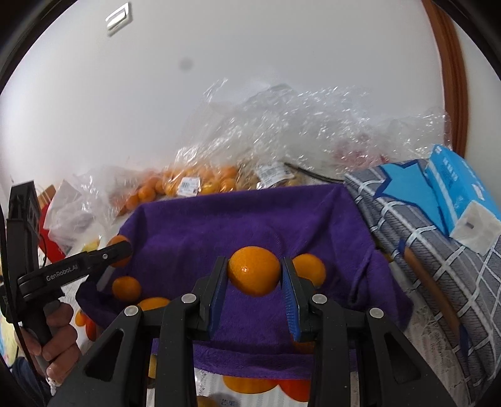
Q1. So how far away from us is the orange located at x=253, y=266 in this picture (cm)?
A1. It's roughly 10.5 centimetres from the lens.

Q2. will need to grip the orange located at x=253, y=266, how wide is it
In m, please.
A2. 0.031 metres or so.

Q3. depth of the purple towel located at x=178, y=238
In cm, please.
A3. 26.0 centimetres, roughly.

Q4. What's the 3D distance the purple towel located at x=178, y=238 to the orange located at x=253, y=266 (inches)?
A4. Just about 7.5 inches.

